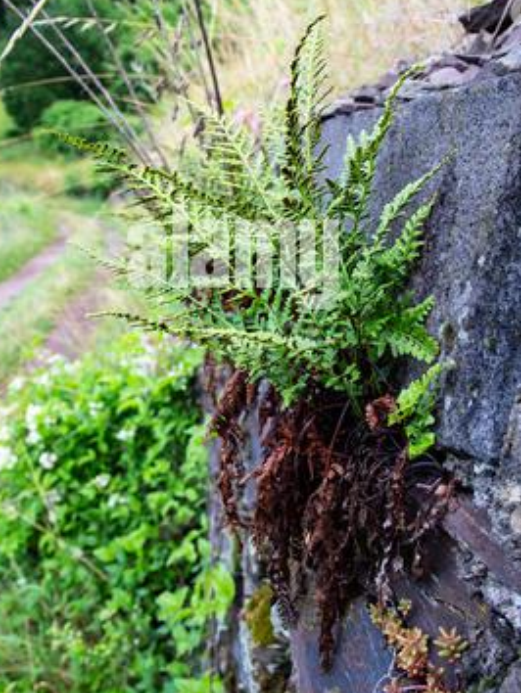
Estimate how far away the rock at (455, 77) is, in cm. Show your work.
Endpoints: (426, 79), (477, 73)
Physical size: about 9.2 cm
Apparent size = sqrt((477 - 426)^2 + (79 - 73)^2) = 51 px
Focal length: about 750 px
Depth = focal length * physical size / apparent size = 750 * 9.2 / 51 = 135.3 cm
